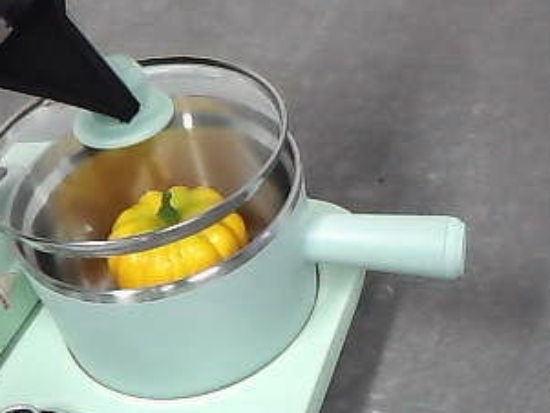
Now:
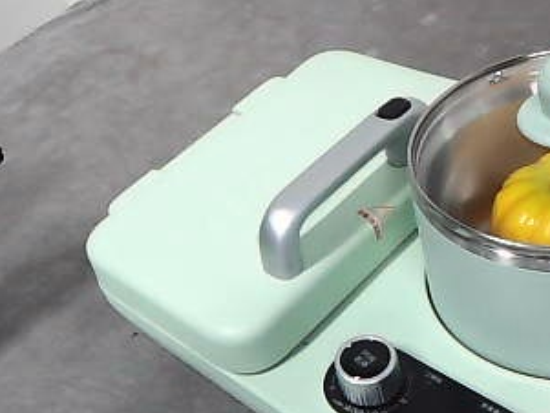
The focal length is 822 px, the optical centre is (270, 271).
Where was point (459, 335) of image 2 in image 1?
[104, 380]
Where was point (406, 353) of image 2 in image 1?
[56, 412]
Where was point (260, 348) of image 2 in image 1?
out of view
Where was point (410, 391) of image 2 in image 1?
out of view
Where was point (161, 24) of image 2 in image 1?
out of view
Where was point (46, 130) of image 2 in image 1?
out of view
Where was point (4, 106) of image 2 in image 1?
out of view
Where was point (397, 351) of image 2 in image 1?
out of view
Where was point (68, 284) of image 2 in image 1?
out of view
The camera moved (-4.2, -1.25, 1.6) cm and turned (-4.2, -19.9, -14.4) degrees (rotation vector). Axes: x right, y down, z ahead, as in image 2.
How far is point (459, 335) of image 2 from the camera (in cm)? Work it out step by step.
Same point in image 1: (104, 380)
Lens distortion: small
Corrected for the turn = (104, 380) rotated by (4.2, 19.9, 14.4) degrees = (376, 310)
Shift in x = 376 - 459 = -83 px
Pixels from centre = 376 - 270 = 106 px
Depth = (focal length × move right - pixels from centre × move ahead) / shift = (822 × (-4.2) - 106 × 1.6) / (-83) = (-3452.4 - 169.6) / (-83) = -3622 / (-83) = 43.6 cm
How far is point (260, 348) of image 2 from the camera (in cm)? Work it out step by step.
Same point in image 1: out of view, so can't triangulate
Estimated depth ≈ 44.8 cm
